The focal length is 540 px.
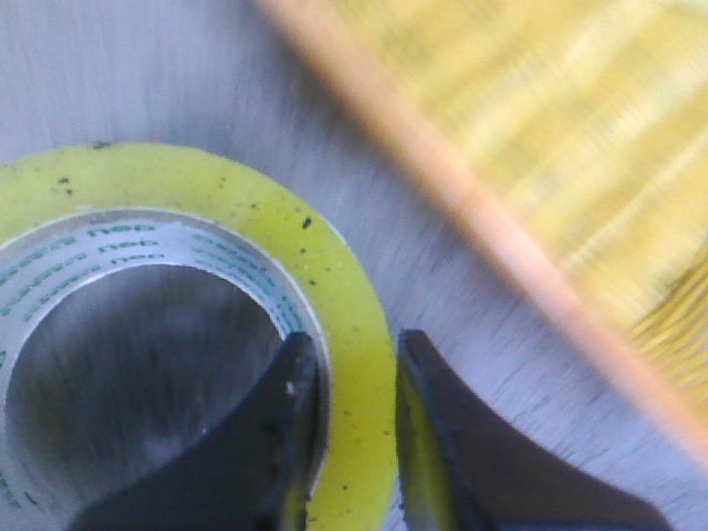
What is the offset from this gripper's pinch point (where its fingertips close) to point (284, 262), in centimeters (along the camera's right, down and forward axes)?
(-1.5, -2.9, 0.3)

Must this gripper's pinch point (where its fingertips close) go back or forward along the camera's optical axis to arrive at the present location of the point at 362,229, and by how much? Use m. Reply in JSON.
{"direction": "forward", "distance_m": 0.064}

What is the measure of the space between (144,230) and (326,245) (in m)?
0.045

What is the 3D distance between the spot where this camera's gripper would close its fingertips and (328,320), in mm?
17

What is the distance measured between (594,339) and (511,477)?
134 mm

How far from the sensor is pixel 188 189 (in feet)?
0.393

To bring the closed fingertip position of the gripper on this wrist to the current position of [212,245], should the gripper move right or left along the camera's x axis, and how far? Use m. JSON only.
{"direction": "left", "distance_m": 0.034}

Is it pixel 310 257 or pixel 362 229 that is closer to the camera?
pixel 310 257

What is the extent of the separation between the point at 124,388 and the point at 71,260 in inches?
1.84

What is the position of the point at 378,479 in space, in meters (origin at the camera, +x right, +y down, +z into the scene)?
(0.004, 0.036, 0.084)

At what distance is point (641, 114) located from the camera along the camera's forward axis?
0.196 m

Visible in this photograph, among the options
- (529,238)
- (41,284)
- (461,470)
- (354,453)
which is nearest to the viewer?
(461,470)

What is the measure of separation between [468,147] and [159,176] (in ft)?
0.343

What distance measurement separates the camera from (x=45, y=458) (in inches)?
5.84

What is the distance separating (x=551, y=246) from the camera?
0.611 feet

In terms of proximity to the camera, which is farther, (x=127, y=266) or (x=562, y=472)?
(x=127, y=266)

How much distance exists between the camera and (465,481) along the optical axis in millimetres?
61

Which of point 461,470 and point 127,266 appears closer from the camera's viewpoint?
point 461,470

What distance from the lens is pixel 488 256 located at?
0.180m

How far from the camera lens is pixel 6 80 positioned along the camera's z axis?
17.0 cm

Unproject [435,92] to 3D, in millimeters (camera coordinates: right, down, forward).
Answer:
(27, -51, 185)

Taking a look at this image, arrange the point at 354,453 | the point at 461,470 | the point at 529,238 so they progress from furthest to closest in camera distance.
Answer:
the point at 529,238
the point at 354,453
the point at 461,470

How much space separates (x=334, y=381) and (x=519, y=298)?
11.1cm

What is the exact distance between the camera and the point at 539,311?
0.612 ft

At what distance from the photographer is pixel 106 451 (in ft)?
0.527

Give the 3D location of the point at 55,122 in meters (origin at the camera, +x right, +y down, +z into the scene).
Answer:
(-0.093, -0.038, 0.172)
